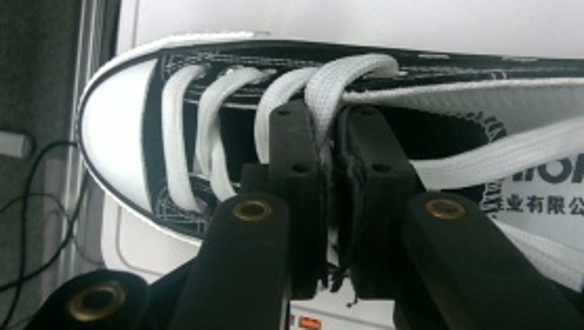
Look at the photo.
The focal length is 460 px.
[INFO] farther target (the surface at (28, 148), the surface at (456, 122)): surface at (28, 148)
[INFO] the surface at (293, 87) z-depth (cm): 13.8
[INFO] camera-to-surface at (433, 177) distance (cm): 12.6
